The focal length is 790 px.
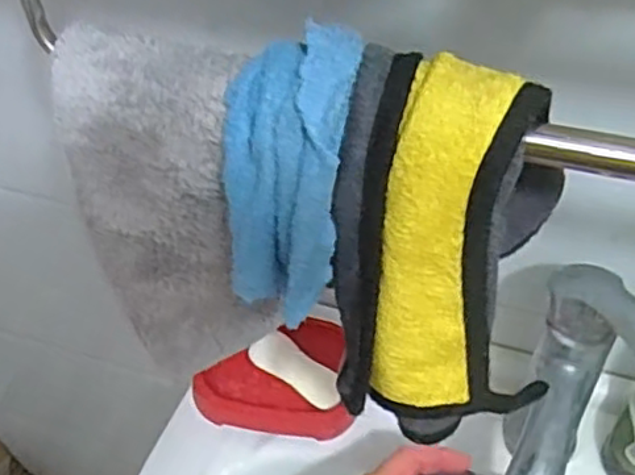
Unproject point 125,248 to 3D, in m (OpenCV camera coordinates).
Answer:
(-0.086, 0.005, 0.352)

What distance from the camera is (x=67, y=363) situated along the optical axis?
60.60 inches

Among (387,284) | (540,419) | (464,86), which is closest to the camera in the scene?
(464,86)

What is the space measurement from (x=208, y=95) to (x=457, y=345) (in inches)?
5.60

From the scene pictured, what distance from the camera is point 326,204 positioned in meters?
0.303

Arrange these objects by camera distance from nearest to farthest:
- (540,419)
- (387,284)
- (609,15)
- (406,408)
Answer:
(387,284)
(406,408)
(609,15)
(540,419)

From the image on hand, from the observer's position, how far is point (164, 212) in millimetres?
348

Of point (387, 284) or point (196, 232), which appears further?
point (196, 232)

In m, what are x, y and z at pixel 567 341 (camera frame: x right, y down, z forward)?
(0.151, 0.063, 0.483)

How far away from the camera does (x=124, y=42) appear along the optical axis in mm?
319

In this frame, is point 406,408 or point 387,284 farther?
point 406,408

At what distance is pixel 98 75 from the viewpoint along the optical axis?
1.043 feet

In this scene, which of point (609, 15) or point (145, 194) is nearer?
point (145, 194)

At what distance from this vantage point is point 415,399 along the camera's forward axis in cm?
34.8

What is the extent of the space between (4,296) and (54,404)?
0.235 metres

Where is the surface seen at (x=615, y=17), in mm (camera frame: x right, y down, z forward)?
(146, -108, 396)

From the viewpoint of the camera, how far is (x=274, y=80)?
0.961 ft

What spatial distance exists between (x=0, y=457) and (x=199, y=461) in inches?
37.71

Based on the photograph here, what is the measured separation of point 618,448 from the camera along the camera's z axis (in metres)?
0.566

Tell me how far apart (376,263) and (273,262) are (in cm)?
4.6

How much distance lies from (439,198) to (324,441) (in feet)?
1.217

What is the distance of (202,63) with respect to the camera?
1.014 ft

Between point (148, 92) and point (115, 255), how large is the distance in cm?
7.8
